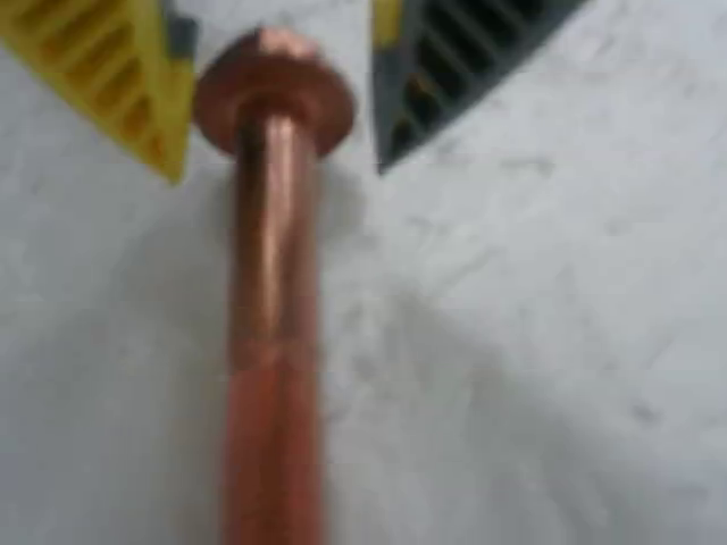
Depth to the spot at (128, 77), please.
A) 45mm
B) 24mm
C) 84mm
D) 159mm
C
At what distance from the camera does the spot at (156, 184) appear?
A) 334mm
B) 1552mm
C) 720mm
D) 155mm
D
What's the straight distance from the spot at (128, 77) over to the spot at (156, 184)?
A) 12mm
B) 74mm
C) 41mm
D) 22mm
B
